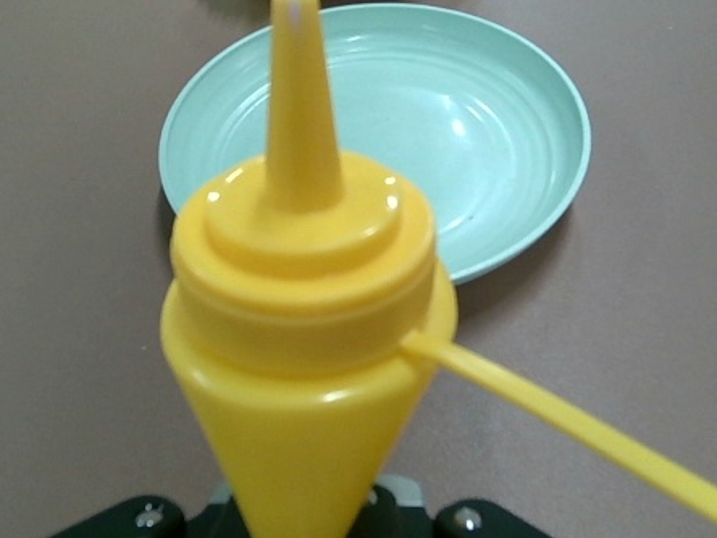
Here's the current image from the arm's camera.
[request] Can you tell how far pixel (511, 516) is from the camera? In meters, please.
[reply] 0.11 meters.
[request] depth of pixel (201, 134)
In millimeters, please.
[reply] 305 millimeters.
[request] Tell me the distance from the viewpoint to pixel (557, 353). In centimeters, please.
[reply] 24 centimeters.
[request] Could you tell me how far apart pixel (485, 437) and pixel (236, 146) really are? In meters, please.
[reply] 0.18 meters.
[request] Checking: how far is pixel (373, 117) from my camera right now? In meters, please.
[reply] 0.32 meters.
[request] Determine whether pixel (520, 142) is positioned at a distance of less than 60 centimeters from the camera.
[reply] Yes.
